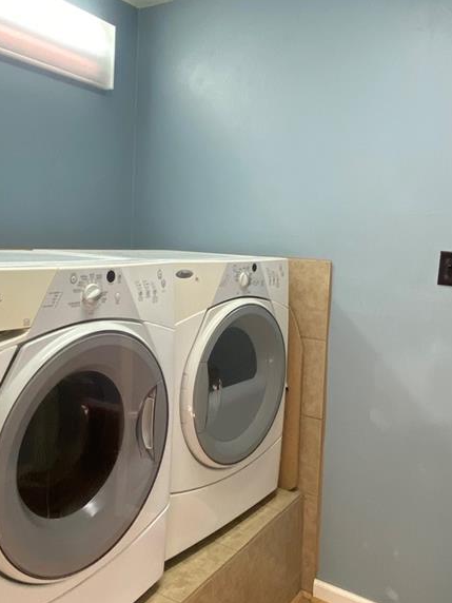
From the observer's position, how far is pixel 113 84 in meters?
2.23

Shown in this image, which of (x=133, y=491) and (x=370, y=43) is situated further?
(x=370, y=43)

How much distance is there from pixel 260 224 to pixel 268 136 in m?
0.32

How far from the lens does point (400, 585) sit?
1.87m

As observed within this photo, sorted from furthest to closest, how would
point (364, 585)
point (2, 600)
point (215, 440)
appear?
1. point (364, 585)
2. point (215, 440)
3. point (2, 600)

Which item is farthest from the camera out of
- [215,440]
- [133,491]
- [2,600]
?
[215,440]

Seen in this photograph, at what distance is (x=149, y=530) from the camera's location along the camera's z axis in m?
1.36

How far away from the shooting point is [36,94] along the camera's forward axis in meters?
1.92

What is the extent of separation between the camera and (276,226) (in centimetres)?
205

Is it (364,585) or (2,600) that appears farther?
(364,585)

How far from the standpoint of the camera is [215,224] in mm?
2200

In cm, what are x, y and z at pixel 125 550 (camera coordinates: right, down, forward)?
(-23, 57, 129)

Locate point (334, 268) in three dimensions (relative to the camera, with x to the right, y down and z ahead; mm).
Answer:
(374, -116, 1929)

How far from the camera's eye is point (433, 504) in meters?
1.80

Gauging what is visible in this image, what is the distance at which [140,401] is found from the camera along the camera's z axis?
1283 millimetres

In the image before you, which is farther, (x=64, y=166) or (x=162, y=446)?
(x=64, y=166)

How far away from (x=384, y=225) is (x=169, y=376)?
2.98 feet

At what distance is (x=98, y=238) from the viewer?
2272mm

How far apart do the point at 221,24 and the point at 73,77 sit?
610 millimetres

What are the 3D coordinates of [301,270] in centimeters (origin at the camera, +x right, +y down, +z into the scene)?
(27, -11, 198)

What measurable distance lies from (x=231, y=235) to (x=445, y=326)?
85 centimetres

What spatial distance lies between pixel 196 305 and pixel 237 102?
98cm

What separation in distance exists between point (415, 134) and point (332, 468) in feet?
3.79
